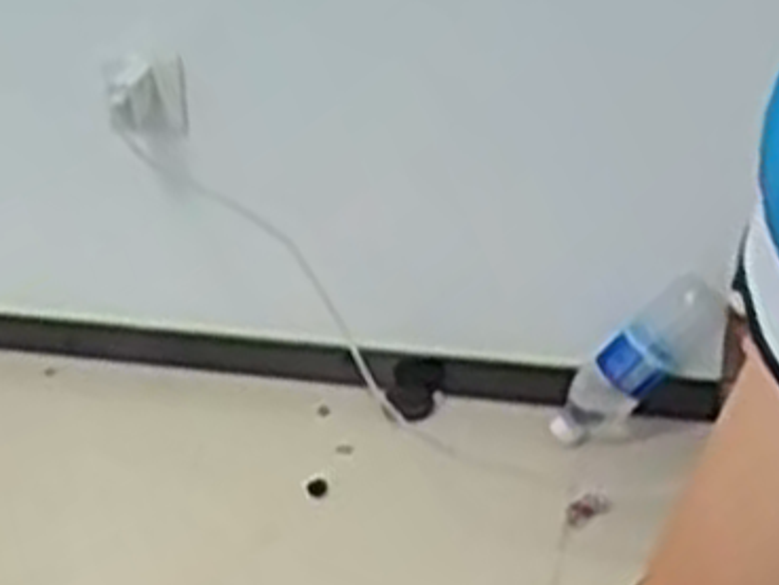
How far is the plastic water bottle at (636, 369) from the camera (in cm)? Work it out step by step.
Edges: (553, 437), (716, 291)
Physical size ≈ 22.5 cm
Apparent size = sqrt((716 - 553)^2 + (437 - 291)^2) = 219 px
Focal length ≈ 1560 px
Depth = focal length * physical size / apparent size = 1560 * 22.5 / 219 = 160.3 cm
